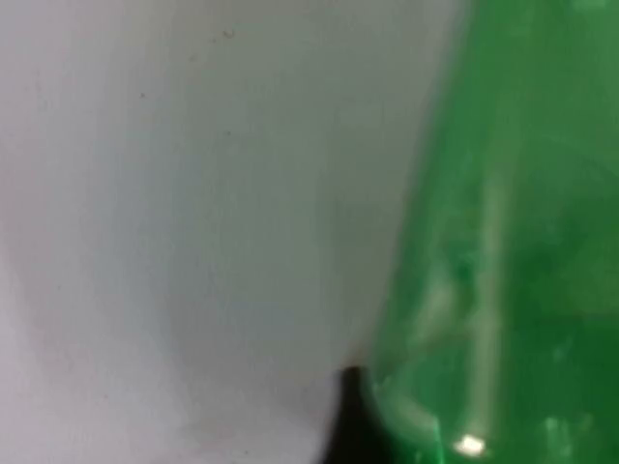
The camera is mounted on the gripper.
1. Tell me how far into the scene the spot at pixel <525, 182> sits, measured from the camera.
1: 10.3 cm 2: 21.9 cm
1
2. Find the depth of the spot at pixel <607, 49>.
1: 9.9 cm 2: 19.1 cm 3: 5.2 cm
1
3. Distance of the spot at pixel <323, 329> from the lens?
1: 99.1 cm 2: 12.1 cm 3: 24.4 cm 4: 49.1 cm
2
